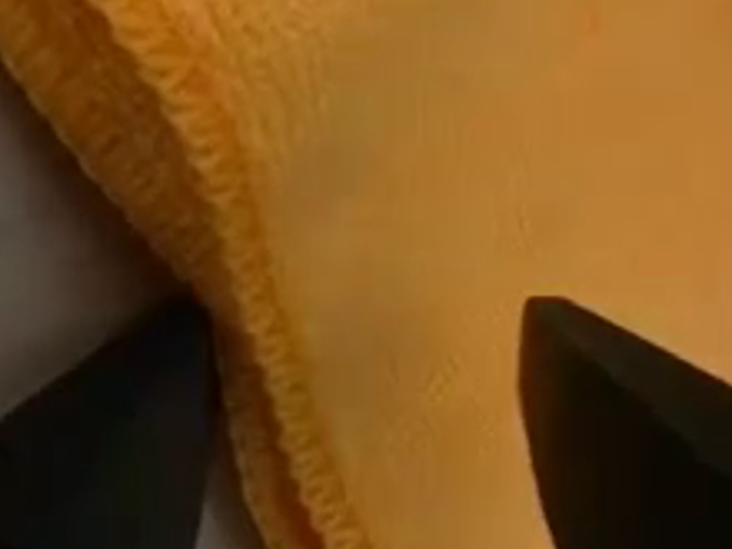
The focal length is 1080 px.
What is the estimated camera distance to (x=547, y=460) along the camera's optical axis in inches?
3.98

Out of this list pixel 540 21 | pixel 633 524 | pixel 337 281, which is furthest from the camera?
pixel 540 21

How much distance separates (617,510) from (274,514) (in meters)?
0.035

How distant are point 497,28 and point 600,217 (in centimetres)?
3.1

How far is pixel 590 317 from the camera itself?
0.102m

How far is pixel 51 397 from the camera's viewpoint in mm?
77

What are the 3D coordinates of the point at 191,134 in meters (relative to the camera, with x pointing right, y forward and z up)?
(-0.014, 0.087, 0.011)

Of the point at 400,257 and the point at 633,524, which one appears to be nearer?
the point at 633,524

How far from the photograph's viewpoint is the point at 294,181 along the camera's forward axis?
0.322 ft

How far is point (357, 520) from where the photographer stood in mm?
110

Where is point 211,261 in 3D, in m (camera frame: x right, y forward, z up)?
(-0.013, 0.092, 0.001)

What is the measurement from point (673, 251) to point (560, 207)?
0.026 m

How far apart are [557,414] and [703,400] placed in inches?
0.65

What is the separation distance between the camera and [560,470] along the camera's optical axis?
98 millimetres

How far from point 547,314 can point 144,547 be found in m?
0.043

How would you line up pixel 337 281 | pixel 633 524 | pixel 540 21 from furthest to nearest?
pixel 540 21 → pixel 337 281 → pixel 633 524

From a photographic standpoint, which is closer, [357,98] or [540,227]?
[357,98]

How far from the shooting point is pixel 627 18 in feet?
0.467

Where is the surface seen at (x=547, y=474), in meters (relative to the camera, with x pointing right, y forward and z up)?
(0.016, 0.101, -0.018)

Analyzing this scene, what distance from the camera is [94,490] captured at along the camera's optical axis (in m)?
0.067

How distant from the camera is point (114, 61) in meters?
0.082

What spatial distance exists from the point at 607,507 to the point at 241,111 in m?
0.044

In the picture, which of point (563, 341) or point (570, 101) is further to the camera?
point (570, 101)
